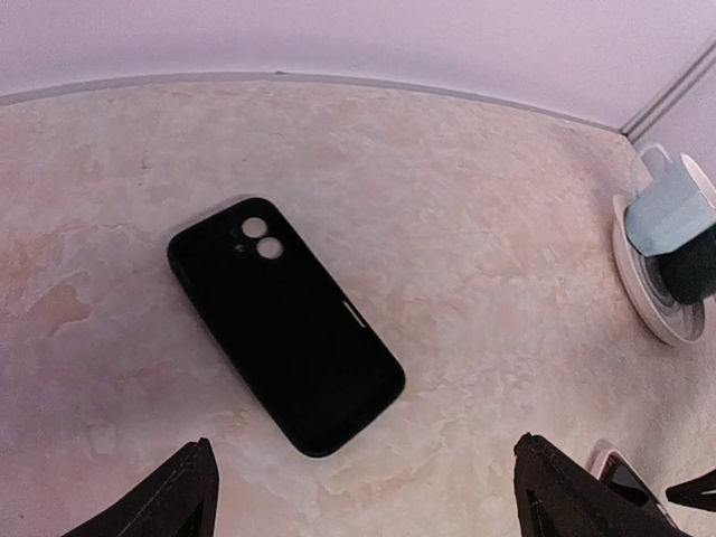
real distance the light blue mug at (669, 218) to the black case at (285, 324) (m) ... 0.39
the light blue mug at (669, 218) distance from viewpoint (m) ... 0.32
the point at (474, 169) camera distance (m) ... 0.35
